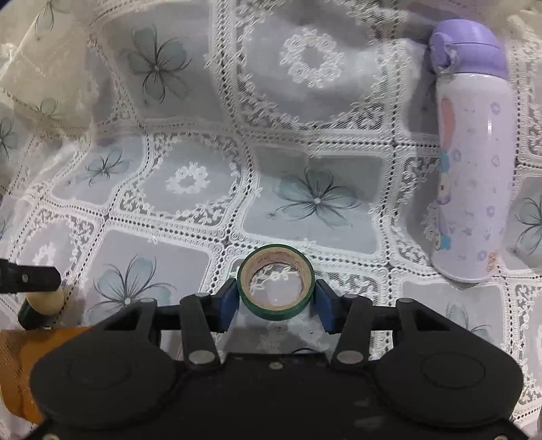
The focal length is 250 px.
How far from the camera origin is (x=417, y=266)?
17.6cm

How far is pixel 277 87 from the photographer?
15.7 cm

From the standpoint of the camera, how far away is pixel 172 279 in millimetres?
172

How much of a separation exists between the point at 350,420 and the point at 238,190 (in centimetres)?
20.4

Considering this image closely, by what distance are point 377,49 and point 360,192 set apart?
4.62 inches

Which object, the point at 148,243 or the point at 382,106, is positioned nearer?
the point at 382,106

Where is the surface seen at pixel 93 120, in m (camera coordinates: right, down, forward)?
(-0.228, -0.127, 0.234)

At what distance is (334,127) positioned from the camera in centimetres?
17.1

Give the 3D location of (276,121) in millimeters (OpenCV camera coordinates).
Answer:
(0, -74, 174)

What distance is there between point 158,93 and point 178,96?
0.075ft

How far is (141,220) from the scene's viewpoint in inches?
7.96

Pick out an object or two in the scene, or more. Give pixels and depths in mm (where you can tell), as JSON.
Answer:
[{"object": "lace tablecloth", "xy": [190, 183]}, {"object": "purple bottle", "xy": [473, 162], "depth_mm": 124}, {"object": "orange cloth", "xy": [14, 369]}, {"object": "green tape roll", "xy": [276, 282], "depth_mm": 173}]

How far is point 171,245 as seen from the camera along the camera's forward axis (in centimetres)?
18.9

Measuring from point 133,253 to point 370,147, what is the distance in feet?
0.670

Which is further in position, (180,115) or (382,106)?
(180,115)

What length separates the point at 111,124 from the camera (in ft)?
0.765

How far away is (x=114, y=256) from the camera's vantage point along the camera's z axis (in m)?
0.180
